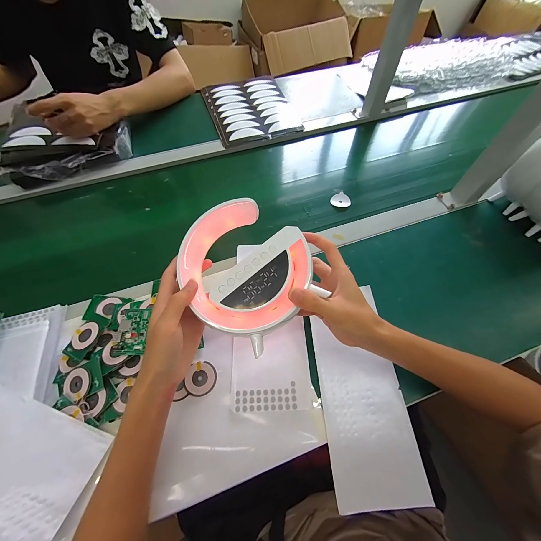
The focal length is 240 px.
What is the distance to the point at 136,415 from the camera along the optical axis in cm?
21.9

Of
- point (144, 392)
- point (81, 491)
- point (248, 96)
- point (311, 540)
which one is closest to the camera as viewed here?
point (144, 392)

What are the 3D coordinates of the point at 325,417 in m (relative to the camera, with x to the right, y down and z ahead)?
(0.067, 0.179, 0.287)

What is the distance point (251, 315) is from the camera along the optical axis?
0.27 m

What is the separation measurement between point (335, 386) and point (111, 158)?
2.069 feet

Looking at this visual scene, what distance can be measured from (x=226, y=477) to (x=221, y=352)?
0.13 metres

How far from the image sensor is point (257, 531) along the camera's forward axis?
0.36 meters

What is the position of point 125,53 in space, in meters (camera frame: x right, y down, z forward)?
(-0.419, -0.625, 0.682)

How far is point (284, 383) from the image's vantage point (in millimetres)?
307

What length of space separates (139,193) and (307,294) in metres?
0.61

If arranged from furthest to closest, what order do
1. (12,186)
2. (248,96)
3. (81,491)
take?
(248,96)
(12,186)
(81,491)

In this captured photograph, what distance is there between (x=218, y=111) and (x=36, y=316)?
23.69 inches

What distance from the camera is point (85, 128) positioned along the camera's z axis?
19.33 inches

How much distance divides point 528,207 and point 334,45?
1.33 meters

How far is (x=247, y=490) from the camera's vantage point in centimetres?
39.9

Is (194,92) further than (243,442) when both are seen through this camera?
Yes

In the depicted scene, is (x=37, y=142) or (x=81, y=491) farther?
(x=37, y=142)

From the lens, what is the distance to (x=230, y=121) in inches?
23.71

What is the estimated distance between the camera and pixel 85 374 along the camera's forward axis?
296 mm

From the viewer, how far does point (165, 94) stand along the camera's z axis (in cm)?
60.8

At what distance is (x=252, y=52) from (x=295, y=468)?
1.81 m

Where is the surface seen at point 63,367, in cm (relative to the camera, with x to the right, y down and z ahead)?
(-27.5, 12.8, 31.4)

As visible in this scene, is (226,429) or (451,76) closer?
(226,429)
